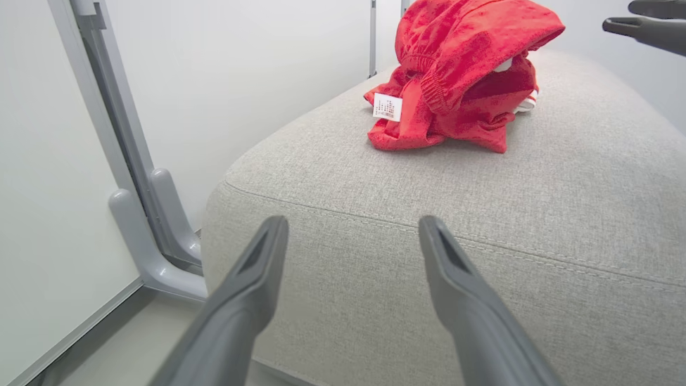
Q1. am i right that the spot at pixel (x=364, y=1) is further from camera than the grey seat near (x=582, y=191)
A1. Yes.

